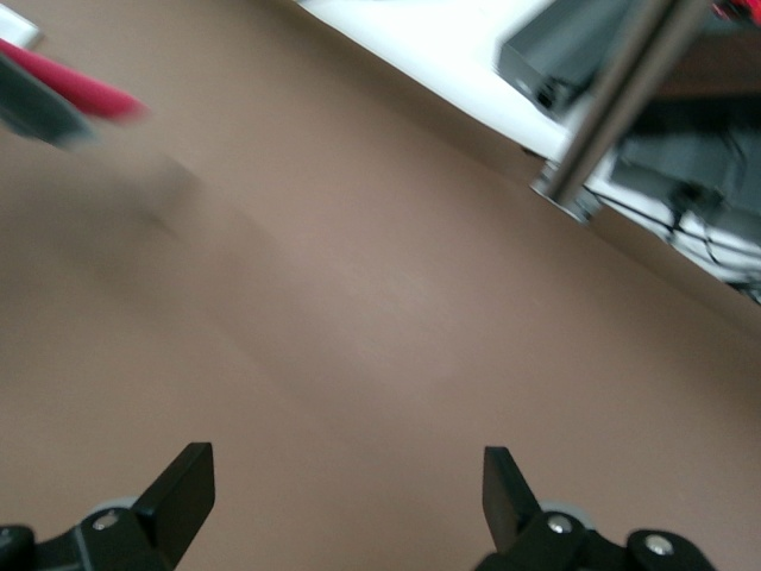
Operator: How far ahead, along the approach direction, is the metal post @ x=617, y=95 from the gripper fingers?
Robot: 26 cm
